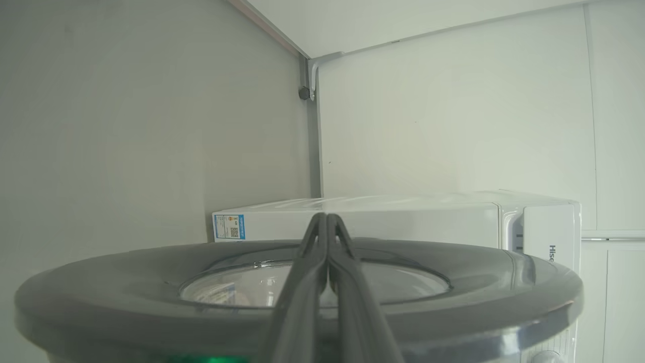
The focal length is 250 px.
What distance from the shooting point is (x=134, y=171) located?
0.514 meters

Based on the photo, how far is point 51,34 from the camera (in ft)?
1.338

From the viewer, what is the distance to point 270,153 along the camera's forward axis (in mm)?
946

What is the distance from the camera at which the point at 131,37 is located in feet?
1.781

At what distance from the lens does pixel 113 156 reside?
1.578 ft

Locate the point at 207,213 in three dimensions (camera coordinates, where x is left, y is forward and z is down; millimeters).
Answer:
(310, 665, 96)

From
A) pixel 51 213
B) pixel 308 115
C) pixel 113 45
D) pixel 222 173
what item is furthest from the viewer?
pixel 308 115

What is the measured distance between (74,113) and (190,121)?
0.247 metres

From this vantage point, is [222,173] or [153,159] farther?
[222,173]

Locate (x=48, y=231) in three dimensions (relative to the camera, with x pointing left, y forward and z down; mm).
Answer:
(441, 378, 84)

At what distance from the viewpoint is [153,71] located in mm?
582

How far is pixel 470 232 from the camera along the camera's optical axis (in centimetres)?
40.3

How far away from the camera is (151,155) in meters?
0.551

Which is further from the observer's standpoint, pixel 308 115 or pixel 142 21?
pixel 308 115

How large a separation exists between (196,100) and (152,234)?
37.1 cm

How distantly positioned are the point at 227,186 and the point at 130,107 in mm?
309

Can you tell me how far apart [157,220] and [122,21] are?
1.476 ft

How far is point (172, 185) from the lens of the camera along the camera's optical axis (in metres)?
0.587

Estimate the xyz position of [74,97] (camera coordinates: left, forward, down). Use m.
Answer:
(0.454, 0.432, -0.147)

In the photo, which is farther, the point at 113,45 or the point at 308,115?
the point at 308,115

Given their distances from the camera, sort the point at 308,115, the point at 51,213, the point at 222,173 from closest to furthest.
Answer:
the point at 51,213 < the point at 222,173 < the point at 308,115

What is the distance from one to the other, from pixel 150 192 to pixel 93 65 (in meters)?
0.275

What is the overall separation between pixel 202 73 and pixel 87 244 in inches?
20.43
